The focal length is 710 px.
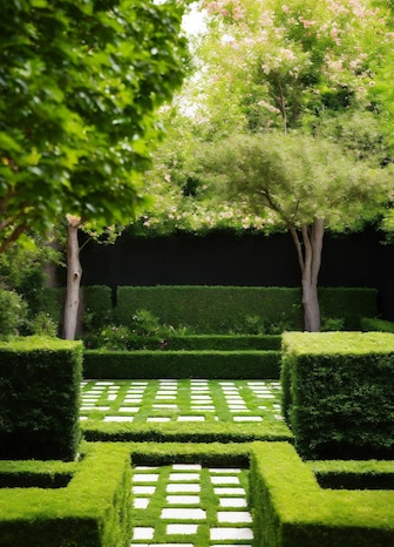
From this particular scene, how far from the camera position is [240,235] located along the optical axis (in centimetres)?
1931

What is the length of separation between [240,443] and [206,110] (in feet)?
40.5

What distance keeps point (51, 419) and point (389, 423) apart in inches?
158

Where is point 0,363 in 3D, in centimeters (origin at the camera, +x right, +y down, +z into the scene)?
(-224, 102, 807)

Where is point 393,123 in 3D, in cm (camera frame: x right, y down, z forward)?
(364, -276, 1340)

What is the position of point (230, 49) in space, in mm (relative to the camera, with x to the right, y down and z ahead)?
(865, -5777, 18820)

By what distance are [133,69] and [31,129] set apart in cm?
79

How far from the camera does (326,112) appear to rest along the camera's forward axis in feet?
61.1

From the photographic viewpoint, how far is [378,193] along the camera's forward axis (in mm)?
15594

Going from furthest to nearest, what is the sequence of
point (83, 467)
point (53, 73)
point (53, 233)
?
point (53, 233) → point (83, 467) → point (53, 73)

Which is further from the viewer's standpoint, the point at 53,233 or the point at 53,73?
the point at 53,233

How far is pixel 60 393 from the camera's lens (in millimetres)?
8149

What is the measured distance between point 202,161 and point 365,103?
485 cm

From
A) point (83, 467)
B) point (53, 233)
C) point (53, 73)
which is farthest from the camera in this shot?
point (53, 233)

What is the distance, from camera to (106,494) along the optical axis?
18.2 ft

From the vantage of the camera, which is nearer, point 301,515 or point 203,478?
point 301,515

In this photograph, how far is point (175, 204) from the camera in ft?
59.3

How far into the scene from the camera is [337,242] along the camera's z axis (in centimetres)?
1956

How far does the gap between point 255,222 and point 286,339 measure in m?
8.16

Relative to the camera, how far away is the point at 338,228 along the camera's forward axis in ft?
55.8

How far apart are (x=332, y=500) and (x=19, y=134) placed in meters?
3.60

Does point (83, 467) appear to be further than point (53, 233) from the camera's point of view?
No

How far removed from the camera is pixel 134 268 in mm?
19589
